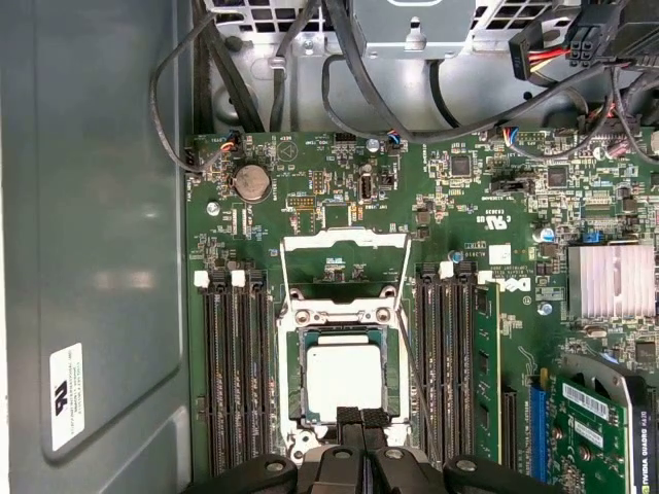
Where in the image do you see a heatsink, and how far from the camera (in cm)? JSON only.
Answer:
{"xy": [613, 283], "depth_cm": 23.0}

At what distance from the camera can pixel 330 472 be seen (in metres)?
0.096

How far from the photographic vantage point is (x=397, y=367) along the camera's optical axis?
0.239 meters

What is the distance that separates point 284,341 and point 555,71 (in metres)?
0.235

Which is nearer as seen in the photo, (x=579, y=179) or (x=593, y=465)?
(x=593, y=465)

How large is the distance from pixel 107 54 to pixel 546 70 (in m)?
0.243

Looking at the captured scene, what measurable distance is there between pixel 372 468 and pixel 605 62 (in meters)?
0.242

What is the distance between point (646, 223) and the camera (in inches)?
9.50

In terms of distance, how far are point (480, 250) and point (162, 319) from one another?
182 millimetres

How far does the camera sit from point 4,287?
0.104 metres

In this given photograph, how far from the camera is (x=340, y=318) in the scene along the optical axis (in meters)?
0.233

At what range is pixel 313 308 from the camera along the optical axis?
22.9cm

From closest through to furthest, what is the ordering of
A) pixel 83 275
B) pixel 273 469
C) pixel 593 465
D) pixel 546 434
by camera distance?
1. pixel 273 469
2. pixel 83 275
3. pixel 593 465
4. pixel 546 434

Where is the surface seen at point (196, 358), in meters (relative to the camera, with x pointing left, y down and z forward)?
(0.078, 0.062, 0.239)

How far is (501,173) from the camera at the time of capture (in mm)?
241

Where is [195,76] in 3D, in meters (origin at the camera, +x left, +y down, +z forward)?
(0.084, -0.110, 0.253)

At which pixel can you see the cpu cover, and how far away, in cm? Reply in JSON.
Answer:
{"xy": [344, 238], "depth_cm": 23.5}

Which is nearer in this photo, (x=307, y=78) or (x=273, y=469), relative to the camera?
(x=273, y=469)

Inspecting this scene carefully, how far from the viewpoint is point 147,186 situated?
0.195 meters
